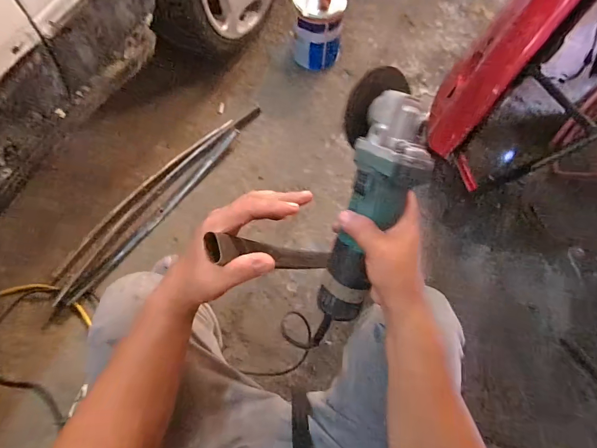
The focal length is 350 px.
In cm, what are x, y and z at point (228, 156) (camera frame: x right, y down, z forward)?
(-22.4, -21.5, 111.7)

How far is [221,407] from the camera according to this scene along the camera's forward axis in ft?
1.592

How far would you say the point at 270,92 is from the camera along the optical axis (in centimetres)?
120.8

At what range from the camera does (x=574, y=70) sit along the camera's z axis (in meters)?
0.983

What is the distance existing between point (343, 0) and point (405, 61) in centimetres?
34.8

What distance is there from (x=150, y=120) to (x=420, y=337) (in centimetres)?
111.3

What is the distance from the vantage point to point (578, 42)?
0.958 meters

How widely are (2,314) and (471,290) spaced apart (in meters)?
1.312

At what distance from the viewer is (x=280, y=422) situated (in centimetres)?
50.4

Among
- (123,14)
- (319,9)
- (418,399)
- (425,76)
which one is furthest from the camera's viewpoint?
(425,76)

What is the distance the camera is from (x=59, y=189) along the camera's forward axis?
1.098 meters

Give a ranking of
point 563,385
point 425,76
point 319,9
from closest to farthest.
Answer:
point 563,385 → point 319,9 → point 425,76

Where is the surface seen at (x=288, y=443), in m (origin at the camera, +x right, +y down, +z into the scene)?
(-0.014, 0.301, 0.482)

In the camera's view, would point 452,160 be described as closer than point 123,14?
No

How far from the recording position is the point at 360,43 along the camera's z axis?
1311 mm

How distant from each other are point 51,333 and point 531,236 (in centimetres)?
135.6

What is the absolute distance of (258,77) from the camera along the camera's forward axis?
48.24 inches

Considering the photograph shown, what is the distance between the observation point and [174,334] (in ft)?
1.212

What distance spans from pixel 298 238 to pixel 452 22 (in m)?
1.048

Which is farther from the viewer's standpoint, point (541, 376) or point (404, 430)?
point (541, 376)

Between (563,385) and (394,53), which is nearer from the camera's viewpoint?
(563,385)

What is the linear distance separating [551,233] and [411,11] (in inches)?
39.60

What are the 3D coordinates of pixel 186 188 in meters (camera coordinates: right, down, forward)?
(-0.345, -0.111, 1.083)
